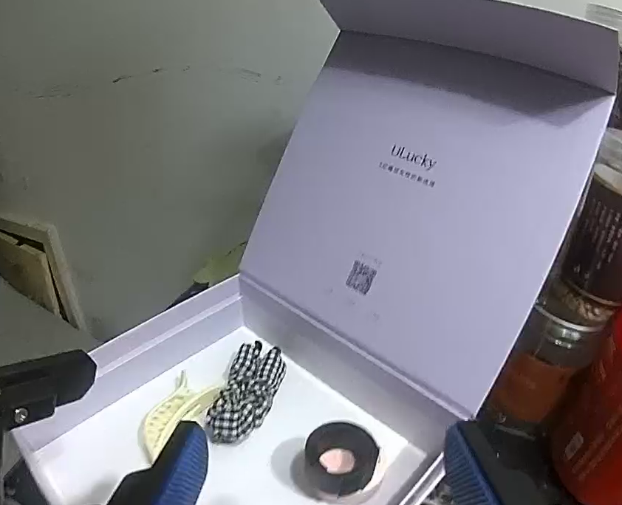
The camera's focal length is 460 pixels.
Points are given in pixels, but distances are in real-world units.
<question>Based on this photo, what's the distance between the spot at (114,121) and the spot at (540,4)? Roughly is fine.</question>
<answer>It comes to 54 centimeters.</answer>
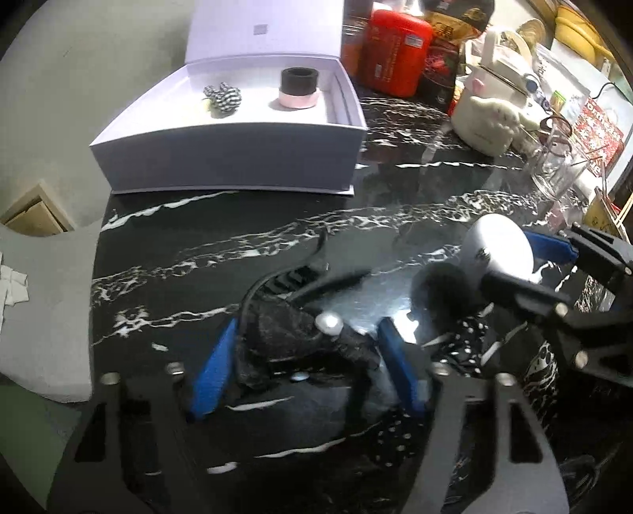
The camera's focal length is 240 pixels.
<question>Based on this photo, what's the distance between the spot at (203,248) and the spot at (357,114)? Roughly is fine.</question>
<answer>It comes to 14 centimeters.</answer>
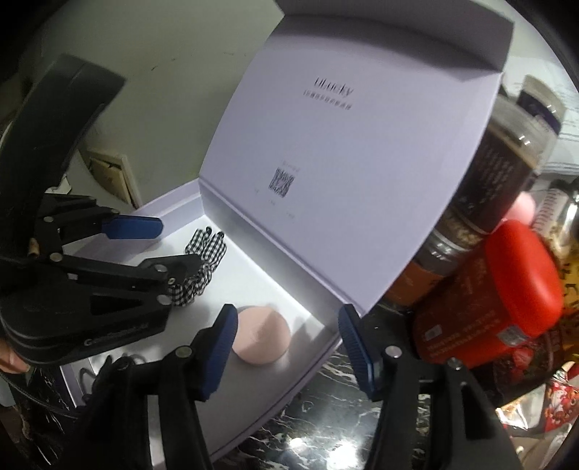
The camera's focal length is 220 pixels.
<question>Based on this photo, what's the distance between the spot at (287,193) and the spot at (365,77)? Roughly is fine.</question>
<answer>It comes to 12 centimeters.</answer>
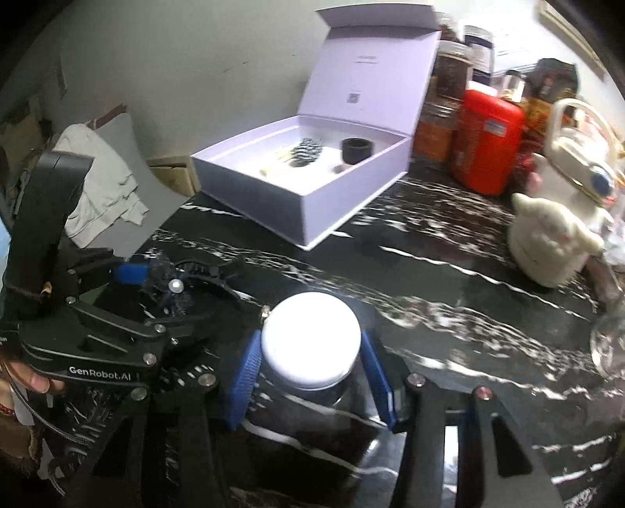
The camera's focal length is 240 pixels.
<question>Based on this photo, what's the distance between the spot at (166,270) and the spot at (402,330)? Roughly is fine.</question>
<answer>It comes to 19 centimeters.</answer>
